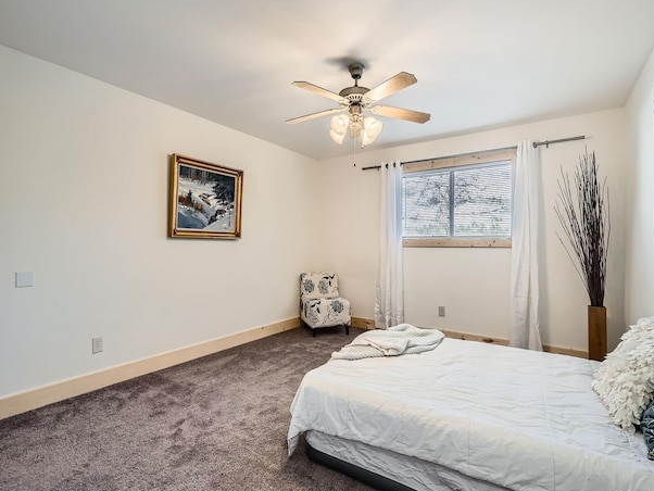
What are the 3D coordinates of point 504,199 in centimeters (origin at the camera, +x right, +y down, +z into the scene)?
(209, -54, 387)

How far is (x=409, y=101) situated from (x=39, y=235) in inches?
128

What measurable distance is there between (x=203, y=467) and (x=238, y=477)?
223mm

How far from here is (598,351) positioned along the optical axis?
2939 millimetres

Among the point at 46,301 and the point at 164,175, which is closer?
the point at 46,301

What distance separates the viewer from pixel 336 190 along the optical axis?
16.8ft

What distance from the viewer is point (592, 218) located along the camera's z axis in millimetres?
3118

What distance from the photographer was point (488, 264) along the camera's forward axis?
390 cm

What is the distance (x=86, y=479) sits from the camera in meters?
1.70

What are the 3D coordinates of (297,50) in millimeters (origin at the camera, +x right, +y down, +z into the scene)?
(-209, -1366, 2314)

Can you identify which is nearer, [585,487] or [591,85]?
[585,487]

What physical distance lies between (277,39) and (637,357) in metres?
2.64

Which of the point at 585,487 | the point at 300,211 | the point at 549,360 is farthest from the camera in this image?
the point at 300,211

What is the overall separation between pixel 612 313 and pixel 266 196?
4.05 meters

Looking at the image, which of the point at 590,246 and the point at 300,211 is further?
the point at 300,211

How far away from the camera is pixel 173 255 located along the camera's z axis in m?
3.37

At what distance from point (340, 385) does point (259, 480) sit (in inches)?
24.6

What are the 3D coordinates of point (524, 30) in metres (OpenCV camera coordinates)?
(1.25, -1.36, 2.08)

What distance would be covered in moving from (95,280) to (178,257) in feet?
2.53

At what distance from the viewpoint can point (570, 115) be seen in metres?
3.45

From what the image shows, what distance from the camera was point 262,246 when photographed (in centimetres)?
436

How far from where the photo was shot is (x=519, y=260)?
11.8 feet

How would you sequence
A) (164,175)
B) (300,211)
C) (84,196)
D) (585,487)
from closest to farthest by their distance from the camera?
(585,487), (84,196), (164,175), (300,211)
